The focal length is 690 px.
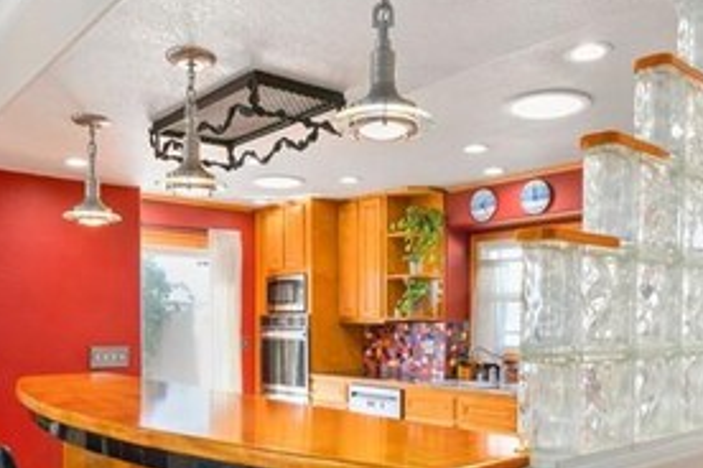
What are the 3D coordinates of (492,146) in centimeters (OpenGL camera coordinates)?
(72, 42, -352)

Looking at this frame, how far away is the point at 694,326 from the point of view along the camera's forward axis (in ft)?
5.22

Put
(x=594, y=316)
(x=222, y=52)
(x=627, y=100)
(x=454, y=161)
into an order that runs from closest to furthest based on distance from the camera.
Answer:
(x=594, y=316) < (x=222, y=52) < (x=627, y=100) < (x=454, y=161)

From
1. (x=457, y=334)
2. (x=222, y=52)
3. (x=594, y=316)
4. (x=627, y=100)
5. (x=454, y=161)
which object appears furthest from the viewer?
(x=457, y=334)

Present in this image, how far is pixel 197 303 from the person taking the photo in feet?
18.2

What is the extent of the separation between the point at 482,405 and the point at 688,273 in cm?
271

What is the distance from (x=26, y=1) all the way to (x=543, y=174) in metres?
3.05

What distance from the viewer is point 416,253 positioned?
4979 mm

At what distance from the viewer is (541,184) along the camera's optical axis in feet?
14.3

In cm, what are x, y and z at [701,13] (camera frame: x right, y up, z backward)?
(88, 54, -178)

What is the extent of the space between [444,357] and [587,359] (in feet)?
12.3

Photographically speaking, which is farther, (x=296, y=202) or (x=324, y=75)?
(x=296, y=202)

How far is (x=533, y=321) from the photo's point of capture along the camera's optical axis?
1250 mm

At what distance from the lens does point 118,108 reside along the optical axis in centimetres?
274

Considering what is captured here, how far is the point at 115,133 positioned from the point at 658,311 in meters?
2.39

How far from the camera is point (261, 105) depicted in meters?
2.53

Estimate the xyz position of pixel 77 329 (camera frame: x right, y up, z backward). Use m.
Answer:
(-1.50, -0.55, -3.88)

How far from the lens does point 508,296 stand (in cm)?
480

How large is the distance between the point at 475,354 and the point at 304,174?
180 centimetres

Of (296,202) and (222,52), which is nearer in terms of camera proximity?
(222,52)

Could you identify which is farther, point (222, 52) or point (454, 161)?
point (454, 161)

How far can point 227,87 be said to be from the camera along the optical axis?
2429 millimetres

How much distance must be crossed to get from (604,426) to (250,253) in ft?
15.1
